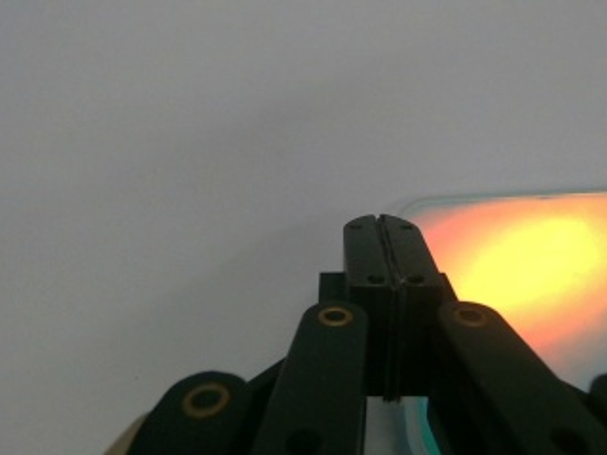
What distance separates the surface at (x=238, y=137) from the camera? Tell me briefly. Its depth is about 0.147 meters.
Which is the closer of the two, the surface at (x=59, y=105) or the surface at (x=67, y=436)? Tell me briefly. The surface at (x=67, y=436) is closer.
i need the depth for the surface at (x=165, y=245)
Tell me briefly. It's about 0.132 meters away.
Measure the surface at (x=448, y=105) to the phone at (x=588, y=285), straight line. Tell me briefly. Just about 0.075 meters.
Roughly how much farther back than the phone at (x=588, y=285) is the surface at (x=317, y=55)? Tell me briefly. The surface at (x=317, y=55) is 0.052 meters farther back.
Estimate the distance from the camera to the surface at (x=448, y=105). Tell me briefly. That's 0.144 meters.
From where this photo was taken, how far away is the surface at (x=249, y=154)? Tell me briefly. Around 0.143 meters.
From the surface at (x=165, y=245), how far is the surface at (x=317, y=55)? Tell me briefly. Roughly 0.092 meters in a straight line.
